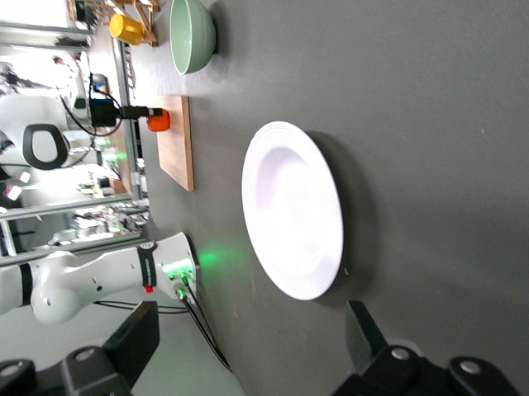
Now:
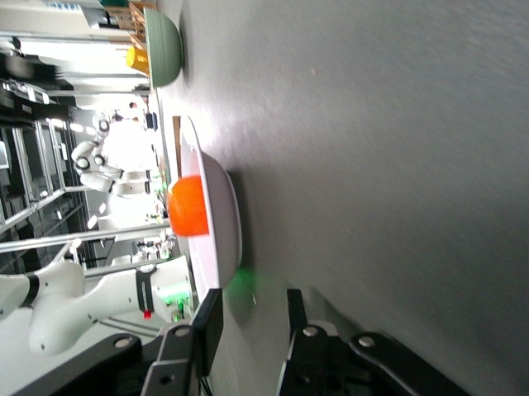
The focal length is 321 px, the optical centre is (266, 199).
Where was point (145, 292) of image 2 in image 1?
[148, 267]
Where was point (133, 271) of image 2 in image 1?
[133, 248]
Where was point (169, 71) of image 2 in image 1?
[204, 58]
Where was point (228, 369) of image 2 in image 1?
[274, 329]
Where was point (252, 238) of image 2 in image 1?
[355, 225]
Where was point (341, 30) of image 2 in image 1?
[521, 111]
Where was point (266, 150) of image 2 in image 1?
[395, 164]
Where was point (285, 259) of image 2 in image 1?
[411, 243]
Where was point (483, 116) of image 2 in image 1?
out of view
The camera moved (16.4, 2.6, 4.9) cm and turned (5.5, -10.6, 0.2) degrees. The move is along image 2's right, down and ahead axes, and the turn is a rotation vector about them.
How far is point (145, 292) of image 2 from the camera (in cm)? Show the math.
In image 1: (148, 267)
Lens distortion: small
Corrected for the turn = (148, 267) rotated by (-5.5, 10.6, -0.2) degrees = (210, 296)
Disparity in x = 210 - 145 = 65 px
Pixels from centre = 210 - 266 = -56 px
Depth = (focal length × move right - pixels from centre × move ahead) / disparity = (321 × 16.4 - (-56) × 4.9) / 65 = (5264.4 - (-274.4)) / 65 = 5538.8 / 65 = 85.2 cm
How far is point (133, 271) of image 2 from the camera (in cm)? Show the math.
In image 1: (133, 248)
Lens distortion: small
Corrected for the turn = (133, 248) rotated by (-5.5, 10.6, -0.2) degrees = (197, 277)
Disparity in x = 197 - 133 = 64 px
Pixels from centre = 197 - 266 = -69 px
Depth = (focal length × move right - pixels from centre × move ahead) / disparity = (321 × 16.4 - (-69) × 4.9) / 64 = (5264.4 - (-338.1)) / 64 = 5602.5 / 64 = 87.5 cm
